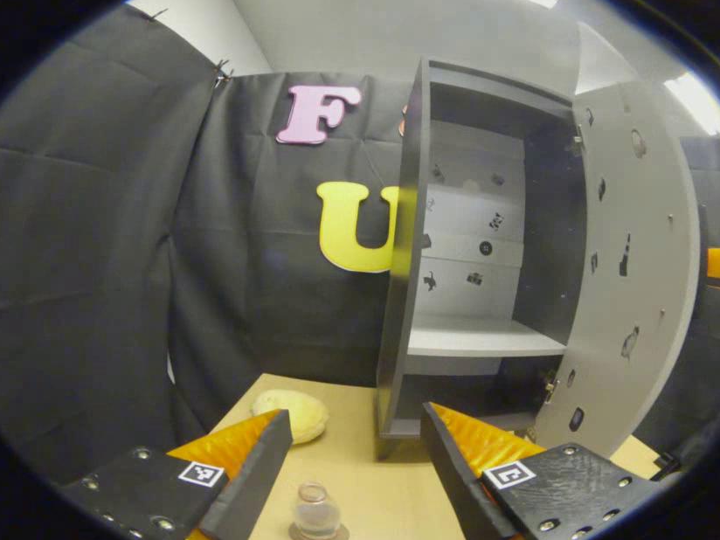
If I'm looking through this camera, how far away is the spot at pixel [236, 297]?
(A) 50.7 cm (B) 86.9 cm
B
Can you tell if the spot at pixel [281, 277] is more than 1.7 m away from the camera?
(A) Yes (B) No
B
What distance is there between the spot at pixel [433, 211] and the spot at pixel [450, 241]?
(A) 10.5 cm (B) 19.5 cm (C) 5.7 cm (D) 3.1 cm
A
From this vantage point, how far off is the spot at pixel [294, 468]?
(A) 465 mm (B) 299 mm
A
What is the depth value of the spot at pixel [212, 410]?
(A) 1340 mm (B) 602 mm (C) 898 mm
C
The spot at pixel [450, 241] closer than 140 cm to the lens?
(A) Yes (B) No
A
